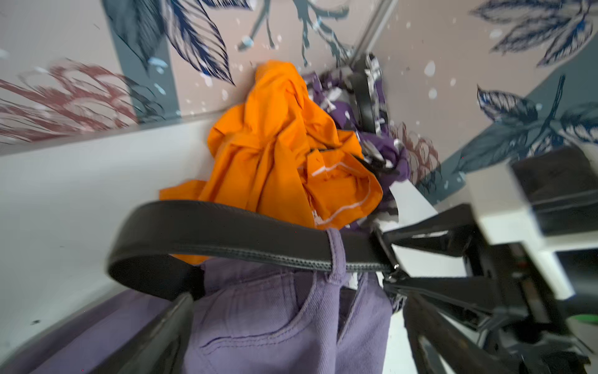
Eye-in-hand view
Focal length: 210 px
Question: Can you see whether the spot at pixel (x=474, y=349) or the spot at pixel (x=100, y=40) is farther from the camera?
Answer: spot at pixel (x=100, y=40)

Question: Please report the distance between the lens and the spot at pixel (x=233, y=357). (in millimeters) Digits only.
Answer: 177

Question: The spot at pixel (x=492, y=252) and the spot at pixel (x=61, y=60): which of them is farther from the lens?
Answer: spot at pixel (x=61, y=60)

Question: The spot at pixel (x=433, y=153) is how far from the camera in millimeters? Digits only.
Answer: 637

